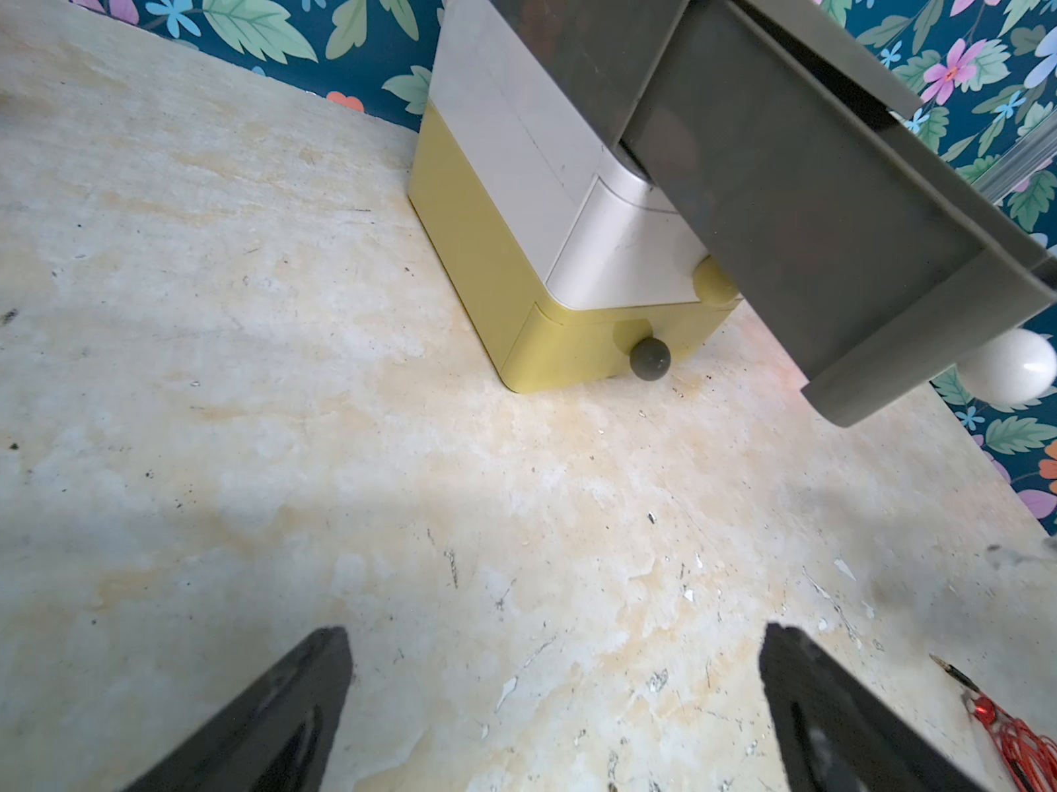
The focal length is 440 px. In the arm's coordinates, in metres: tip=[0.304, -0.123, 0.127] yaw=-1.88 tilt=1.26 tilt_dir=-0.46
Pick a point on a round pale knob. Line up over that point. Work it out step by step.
Round pale knob: at (1005, 372)
Where the gripper would land: (436, 734)
Error right in the image ≈ 0.161 m
Error up in the image ≈ 0.097 m
Image right, in the arm's axes = (cos(yaw), sin(yaw)) = (cos(-1.88), sin(-1.88)) = (-0.304, -0.953)
Image up, in the arm's axes = (-sin(yaw), cos(yaw)) = (0.953, -0.304)
Move = error right × image right + error up × image up = 0.161 × (-0.304, -0.953) + 0.097 × (0.953, -0.304) = (0.043, -0.183) m
Target = tip + move = (0.304, -0.123) + (0.043, -0.183) = (0.347, -0.306) m
Distance to move = √(0.043² + (-0.183)²) = 0.188 m
Already lined up (within 0.02 m)? 0.188 ≥ 0.02, so no
